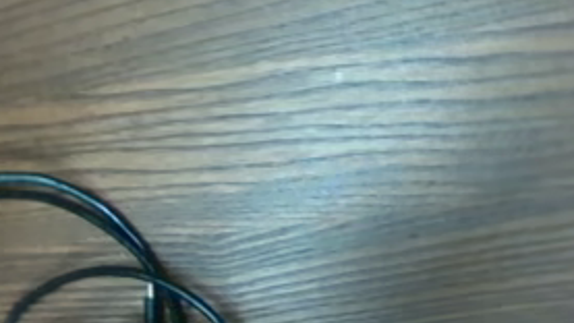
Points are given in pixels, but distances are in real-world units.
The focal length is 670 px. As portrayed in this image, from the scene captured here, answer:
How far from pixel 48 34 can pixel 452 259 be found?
21.1 cm

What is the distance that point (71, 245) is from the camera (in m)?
0.311

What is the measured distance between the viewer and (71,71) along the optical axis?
0.312 meters

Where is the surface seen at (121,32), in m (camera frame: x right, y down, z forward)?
(-0.077, -0.060, 0.308)

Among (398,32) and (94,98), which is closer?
(398,32)

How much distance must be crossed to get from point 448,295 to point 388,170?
5.7cm

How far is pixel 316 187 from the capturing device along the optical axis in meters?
0.294

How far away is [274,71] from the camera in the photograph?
0.297 metres

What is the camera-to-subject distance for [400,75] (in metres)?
0.288

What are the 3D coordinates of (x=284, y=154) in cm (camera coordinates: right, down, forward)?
(-0.1, -0.3, 29.6)

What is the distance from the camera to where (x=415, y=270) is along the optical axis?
287 millimetres

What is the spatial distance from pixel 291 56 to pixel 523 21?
0.323 feet

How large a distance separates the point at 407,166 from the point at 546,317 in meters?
0.082

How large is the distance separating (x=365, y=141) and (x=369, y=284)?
6.1 centimetres

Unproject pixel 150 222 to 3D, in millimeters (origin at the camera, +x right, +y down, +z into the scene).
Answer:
(-62, 28, 305)

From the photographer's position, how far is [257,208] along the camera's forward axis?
0.978 feet

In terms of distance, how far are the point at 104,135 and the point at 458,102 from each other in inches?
6.27

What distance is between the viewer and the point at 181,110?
30.4 cm

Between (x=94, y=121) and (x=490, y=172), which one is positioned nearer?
(x=490, y=172)

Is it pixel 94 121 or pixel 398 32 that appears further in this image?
pixel 94 121

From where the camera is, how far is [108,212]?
307 mm
